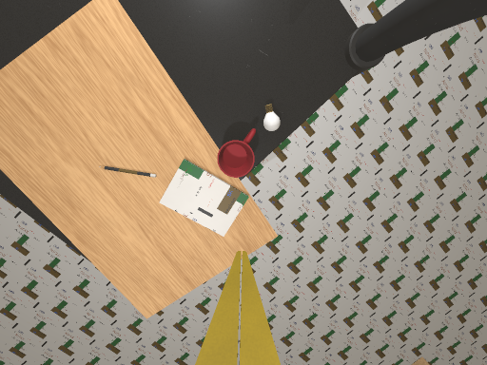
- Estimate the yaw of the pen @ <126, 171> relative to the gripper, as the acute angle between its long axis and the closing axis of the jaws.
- Approximately 9 deg
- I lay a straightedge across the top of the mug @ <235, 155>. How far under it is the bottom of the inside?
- Approximately 2.8 in
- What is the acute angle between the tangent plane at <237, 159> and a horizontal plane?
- Approximately 0 deg
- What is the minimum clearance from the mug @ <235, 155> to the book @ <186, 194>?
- Approximately 1.3 in
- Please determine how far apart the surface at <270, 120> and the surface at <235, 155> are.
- Approximately 4.6 in
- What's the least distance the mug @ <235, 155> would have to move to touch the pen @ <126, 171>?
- Approximately 6.3 in
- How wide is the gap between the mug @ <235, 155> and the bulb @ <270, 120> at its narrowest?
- Approximately 1.1 in
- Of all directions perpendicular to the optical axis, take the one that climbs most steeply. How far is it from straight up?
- Approximately 77 deg
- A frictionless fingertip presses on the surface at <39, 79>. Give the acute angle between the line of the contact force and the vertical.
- Approximately 0 deg
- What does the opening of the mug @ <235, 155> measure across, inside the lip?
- Approximately 2.8 in
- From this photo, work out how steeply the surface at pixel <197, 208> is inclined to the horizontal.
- Approximately 0 deg
